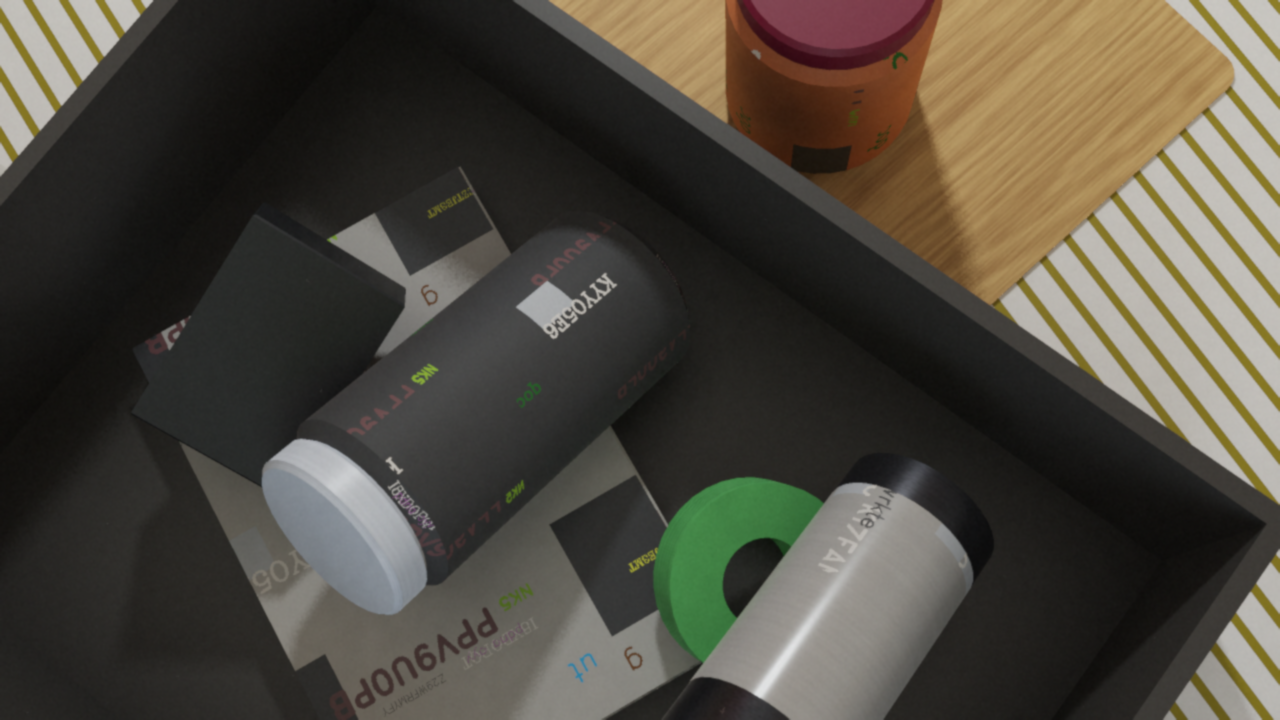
I want to know how far the box seen at <269, 344> is from the camera.
1) 543 millimetres
2) 1026 millimetres
-> 1
how far between the box seen at <269, 344> and the jar seen at <477, 410>
1) 44 millimetres
2) 171 millimetres
3) 86 millimetres
4) 22 millimetres
-> 3
How far would I have to move to get from the surface at <722, 670> to the surface at <241, 502> in a straight line?
1) 210 millimetres
2) 450 millimetres
-> 1
What is the distance between the camera and the jar seen at <477, 410>?
1) 270 millimetres
2) 508 millimetres
-> 2
depth of the surface at <870, 613>
1) 487 millimetres
2) 243 millimetres
-> 1
Which of the surface at <241, 502> and the surface at <722, 670> is the camera farther from?
1) the surface at <722, 670>
2) the surface at <241, 502>
-> 2
